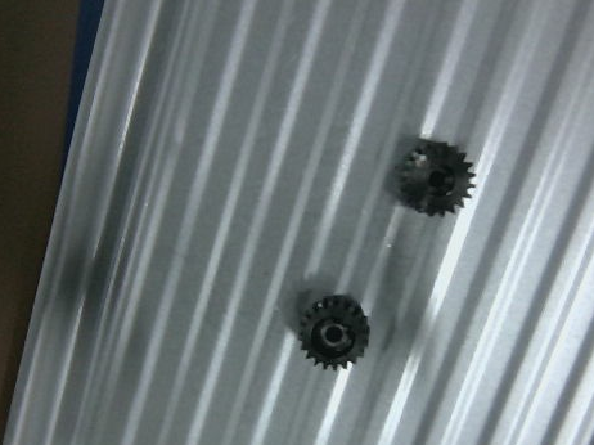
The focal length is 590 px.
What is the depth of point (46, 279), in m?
0.180
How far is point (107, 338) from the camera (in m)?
0.187
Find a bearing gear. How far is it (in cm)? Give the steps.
Pixel: (333, 323)
Edges: (334, 295), (334, 368)
Apparent span = 368 − 295 = 73 px
Actual span ≈ 2.2 cm
Distance from the camera = focal length × actual span / apparent span = 590 × 2.2 / 73 = 17.8 cm
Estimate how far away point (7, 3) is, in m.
0.169
